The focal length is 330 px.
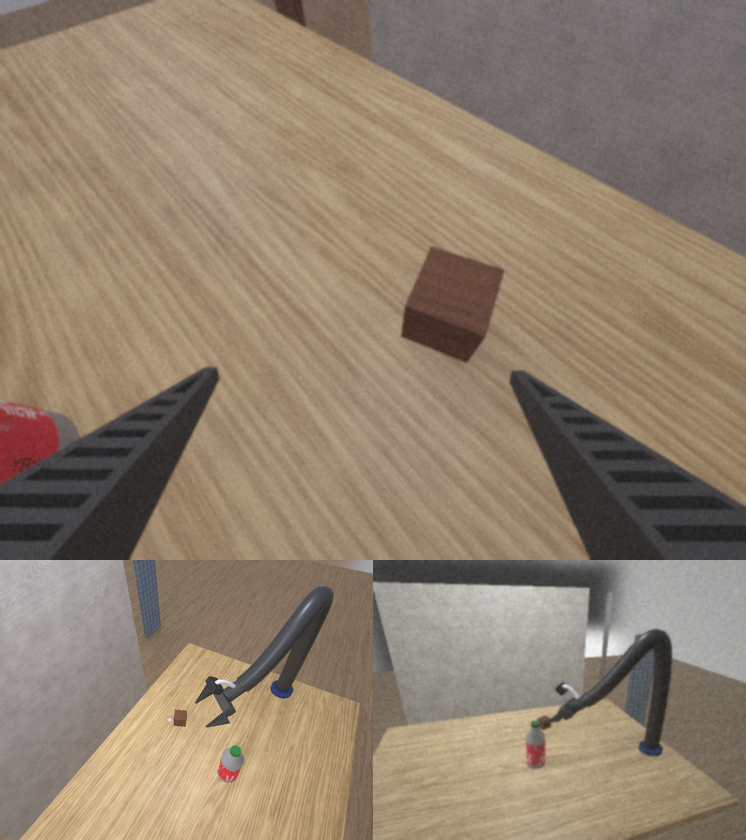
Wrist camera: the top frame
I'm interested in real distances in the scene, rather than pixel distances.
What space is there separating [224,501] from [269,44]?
0.50m

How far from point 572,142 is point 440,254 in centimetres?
59.9

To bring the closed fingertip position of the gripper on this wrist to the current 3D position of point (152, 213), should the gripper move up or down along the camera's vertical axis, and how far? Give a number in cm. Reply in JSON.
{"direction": "up", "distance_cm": 9.0}

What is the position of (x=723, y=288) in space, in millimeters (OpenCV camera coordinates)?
(245, 6, 233)

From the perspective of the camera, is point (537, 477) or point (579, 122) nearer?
point (537, 477)

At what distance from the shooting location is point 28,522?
2.44 inches

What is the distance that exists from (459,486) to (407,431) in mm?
37

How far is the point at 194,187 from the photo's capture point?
0.972 feet

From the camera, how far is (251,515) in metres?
0.17

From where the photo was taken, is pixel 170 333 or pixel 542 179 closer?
pixel 170 333

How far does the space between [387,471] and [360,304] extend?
0.336ft

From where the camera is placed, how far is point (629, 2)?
1.514 ft

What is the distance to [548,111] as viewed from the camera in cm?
62.7

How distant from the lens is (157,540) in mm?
166

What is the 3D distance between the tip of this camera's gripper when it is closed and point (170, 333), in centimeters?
16.9

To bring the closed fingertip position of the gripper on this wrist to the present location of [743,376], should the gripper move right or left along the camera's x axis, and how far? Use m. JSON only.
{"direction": "right", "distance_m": 0.226}

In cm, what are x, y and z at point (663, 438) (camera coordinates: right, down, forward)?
(16.1, 8.8, 18.5)

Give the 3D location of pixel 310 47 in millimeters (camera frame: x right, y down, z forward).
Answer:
(-79, -297, 425)

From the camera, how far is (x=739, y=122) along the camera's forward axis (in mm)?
453

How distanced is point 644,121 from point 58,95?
80.4cm

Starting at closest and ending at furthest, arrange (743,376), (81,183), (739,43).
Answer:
1. (743,376)
2. (81,183)
3. (739,43)

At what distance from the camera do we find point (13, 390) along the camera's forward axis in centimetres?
20.6

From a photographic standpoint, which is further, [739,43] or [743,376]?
[739,43]

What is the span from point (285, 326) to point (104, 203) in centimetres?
20.9

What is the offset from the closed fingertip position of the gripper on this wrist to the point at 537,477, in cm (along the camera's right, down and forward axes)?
(8.9, 7.0, 5.6)

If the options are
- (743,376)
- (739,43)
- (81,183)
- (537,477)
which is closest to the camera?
(537,477)

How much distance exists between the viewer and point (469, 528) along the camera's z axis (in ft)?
0.54
